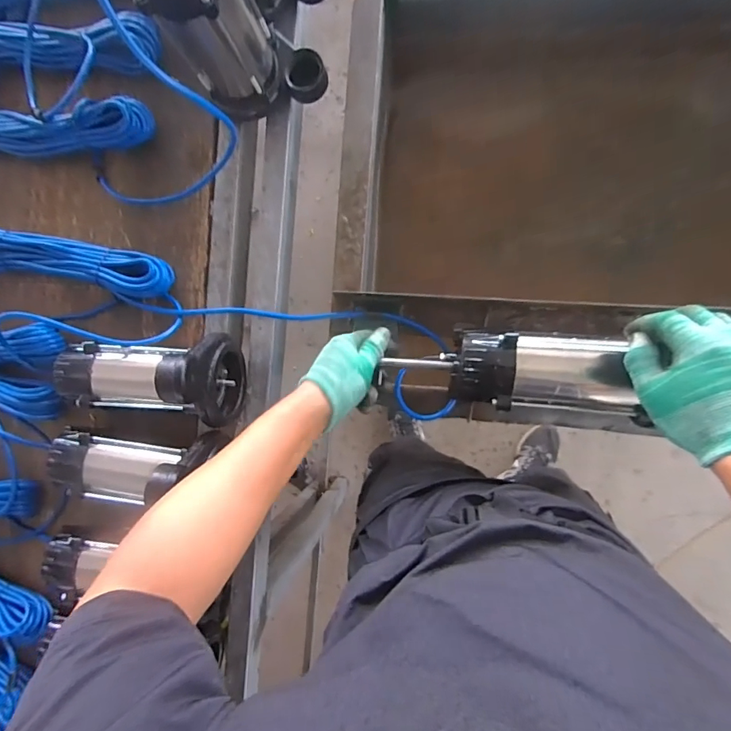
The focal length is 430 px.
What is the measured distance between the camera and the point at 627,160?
684 mm

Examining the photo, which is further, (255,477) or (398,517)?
(398,517)

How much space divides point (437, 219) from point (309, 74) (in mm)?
339

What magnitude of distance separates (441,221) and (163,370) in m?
0.570

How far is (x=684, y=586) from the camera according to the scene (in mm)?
1180

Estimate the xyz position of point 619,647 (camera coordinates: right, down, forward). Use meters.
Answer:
(0.151, 0.168, 0.260)

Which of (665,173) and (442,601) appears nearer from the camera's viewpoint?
(442,601)

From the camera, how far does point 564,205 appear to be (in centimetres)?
72.5

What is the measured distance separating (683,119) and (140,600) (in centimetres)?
88.5

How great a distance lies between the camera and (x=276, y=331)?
61.6 centimetres

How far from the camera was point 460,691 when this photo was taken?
0.682ft

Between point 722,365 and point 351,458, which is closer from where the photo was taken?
point 722,365

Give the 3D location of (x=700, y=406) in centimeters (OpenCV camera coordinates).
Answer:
(26.8, 3.3, 35.8)

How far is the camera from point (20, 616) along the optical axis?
59.2 centimetres

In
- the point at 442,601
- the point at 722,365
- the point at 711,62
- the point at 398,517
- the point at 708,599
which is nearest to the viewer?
the point at 442,601

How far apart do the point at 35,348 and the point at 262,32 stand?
1.735 ft

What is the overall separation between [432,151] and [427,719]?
2.588 feet

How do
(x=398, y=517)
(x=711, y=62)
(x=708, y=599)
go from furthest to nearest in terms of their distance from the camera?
(x=708, y=599) > (x=711, y=62) > (x=398, y=517)

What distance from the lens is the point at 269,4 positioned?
22.61 inches

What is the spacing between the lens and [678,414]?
0.372 metres

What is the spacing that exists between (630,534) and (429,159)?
116.0 cm

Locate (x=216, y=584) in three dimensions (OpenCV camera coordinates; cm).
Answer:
(-12.8, 18.7, 36.0)

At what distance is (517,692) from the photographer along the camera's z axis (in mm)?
214
